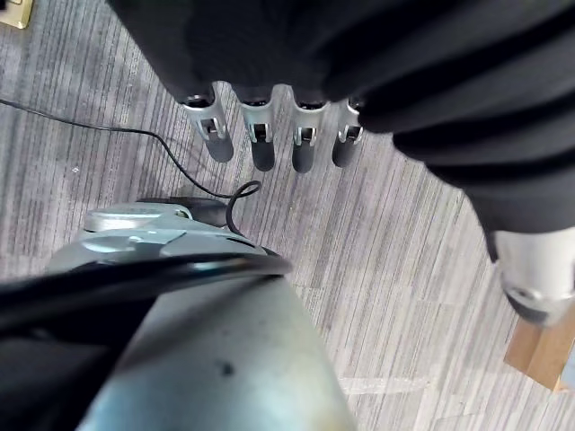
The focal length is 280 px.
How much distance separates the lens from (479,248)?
0.976 metres

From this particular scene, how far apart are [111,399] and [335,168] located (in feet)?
2.186

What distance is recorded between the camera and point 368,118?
0.069m

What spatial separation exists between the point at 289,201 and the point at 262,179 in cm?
8.4

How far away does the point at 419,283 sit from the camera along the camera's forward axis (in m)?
0.890

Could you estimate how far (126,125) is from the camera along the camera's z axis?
0.520 m

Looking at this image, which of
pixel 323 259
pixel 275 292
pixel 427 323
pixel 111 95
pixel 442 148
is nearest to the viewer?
pixel 442 148

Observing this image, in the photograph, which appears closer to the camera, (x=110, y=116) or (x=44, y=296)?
(x=44, y=296)

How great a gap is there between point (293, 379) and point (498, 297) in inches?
51.24

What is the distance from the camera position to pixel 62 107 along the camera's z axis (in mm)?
481

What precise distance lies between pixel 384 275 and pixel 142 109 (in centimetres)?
72.3

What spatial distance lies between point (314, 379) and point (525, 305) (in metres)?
0.067

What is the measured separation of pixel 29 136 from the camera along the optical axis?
48.0 cm

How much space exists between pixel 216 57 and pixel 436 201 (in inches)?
35.21

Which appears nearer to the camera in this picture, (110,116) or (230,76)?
(230,76)

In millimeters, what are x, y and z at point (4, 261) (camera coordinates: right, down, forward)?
(-532, 55, 507)

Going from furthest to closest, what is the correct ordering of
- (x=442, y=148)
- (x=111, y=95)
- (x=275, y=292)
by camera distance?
(x=111, y=95) > (x=275, y=292) > (x=442, y=148)

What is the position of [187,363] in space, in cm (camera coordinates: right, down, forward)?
(-3.1, 3.8, 8.1)

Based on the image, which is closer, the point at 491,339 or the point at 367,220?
the point at 367,220

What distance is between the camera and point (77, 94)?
483 mm

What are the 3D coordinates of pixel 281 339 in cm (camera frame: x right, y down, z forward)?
(-0.4, 3.9, 10.1)

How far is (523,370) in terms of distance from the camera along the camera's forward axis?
1130 mm

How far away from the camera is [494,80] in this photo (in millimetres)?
42
